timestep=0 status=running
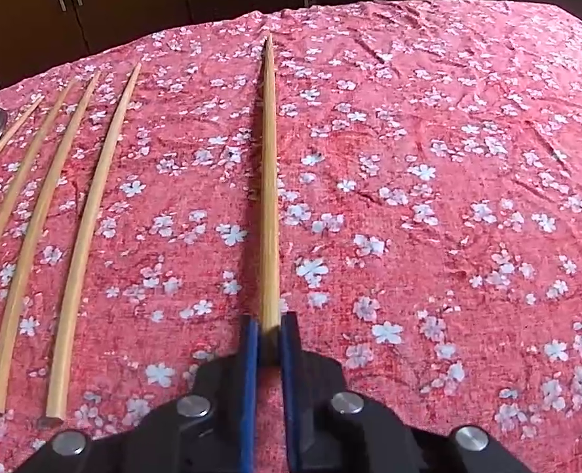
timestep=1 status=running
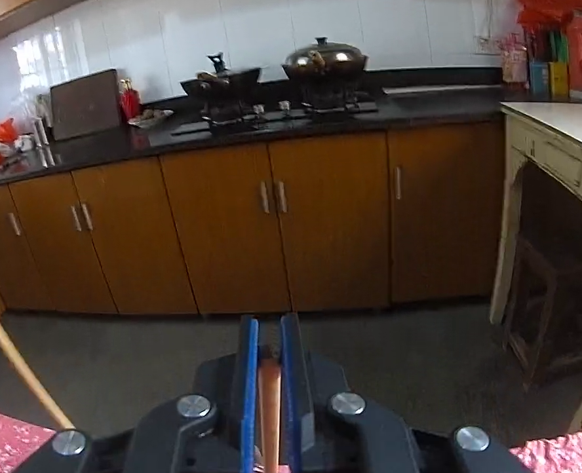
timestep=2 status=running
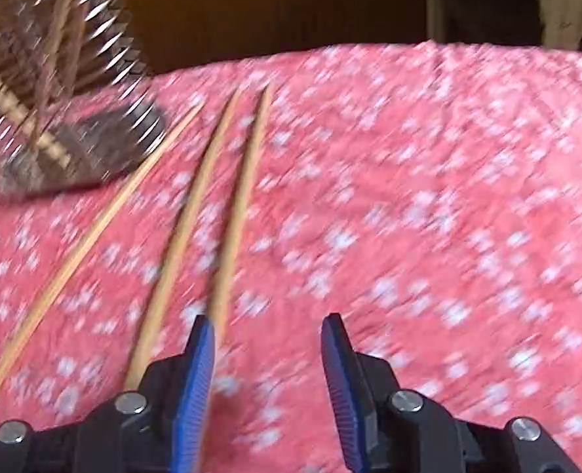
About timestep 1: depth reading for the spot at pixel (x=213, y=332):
1481 mm
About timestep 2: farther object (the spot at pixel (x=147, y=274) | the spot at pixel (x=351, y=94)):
the spot at pixel (x=351, y=94)
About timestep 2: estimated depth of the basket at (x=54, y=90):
191 mm
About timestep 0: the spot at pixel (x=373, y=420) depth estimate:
70 mm
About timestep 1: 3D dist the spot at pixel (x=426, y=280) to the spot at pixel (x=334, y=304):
342 mm
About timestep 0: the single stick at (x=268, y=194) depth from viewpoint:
170 mm
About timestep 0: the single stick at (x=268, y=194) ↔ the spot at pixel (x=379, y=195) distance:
47 mm
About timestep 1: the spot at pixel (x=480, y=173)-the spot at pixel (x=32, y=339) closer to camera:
the spot at pixel (x=480, y=173)
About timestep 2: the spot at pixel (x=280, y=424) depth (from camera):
133 mm
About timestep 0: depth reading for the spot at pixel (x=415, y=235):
155 mm
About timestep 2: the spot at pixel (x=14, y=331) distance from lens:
170 mm
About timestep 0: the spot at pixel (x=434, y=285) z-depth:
139 mm
